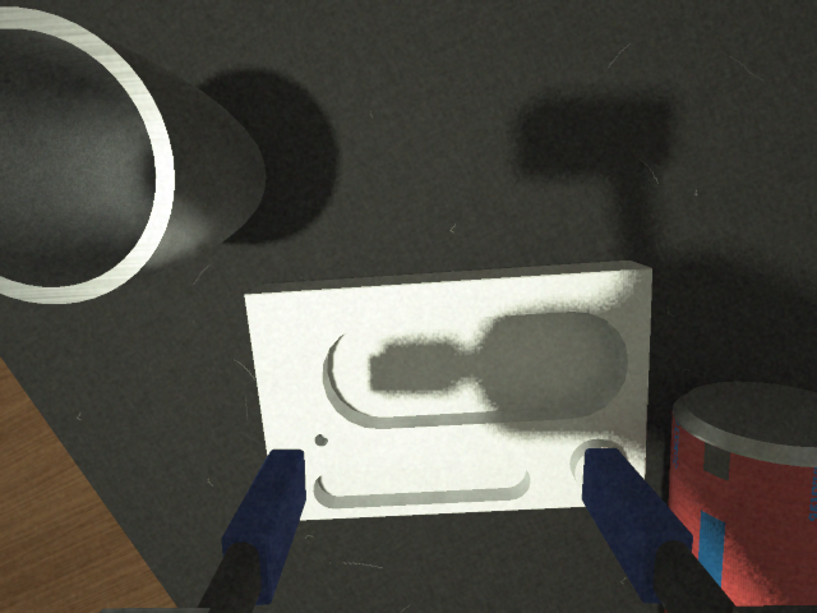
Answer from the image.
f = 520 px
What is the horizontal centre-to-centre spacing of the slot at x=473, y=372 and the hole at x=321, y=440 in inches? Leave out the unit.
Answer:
2.7
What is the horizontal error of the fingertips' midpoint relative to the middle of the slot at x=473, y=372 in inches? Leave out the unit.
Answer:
0.6
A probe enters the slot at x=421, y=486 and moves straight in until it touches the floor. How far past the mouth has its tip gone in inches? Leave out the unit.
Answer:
0.4
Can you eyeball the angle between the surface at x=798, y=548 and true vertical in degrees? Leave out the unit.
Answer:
77
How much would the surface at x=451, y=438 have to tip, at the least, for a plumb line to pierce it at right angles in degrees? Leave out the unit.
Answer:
0
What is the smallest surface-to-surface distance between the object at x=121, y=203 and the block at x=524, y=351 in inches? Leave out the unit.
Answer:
0.9
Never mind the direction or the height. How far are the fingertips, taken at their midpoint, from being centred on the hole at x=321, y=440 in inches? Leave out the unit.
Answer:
2.1
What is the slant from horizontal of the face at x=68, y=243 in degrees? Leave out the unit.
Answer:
88
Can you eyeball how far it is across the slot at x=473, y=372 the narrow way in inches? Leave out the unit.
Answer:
1.8
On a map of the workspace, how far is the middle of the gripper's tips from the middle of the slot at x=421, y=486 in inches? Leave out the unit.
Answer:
1.8
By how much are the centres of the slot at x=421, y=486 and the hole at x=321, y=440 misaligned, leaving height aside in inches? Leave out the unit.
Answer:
1.8
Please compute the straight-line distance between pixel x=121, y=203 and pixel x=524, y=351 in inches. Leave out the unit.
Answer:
6.5
